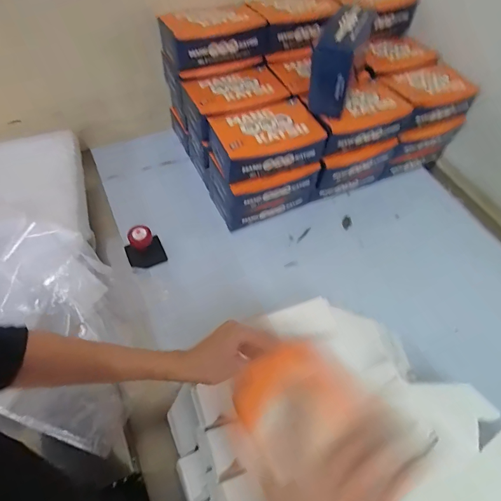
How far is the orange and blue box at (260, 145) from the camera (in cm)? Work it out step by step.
Edges: (213, 152), (322, 127)
True size: about 19.3 cm
Size in pixels = sqrt((322 - 213)^2 + (152 - 127)^2) = 112 px
Focal length: about 360 px
Distance from the camera = focal length * true size / size in pixels = 360 * 19.3 / 112 = 62.0 cm
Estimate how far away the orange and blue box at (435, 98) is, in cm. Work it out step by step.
Edges: (381, 79), (478, 93)
True size: about 19.3 cm
Size in pixels = sqrt((478 - 381)^2 + (93 - 79)^2) = 98 px
Distance from the camera = focal length * true size / size in pixels = 360 * 19.3 / 98 = 70.9 cm
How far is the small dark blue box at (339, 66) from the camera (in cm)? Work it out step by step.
Edges: (355, 5), (314, 115)
True size: about 19.5 cm
Size in pixels = sqrt((355 - 314)^2 + (115 - 5)^2) = 117 px
Distance from the camera = focal length * true size / size in pixels = 360 * 19.5 / 117 = 60.0 cm
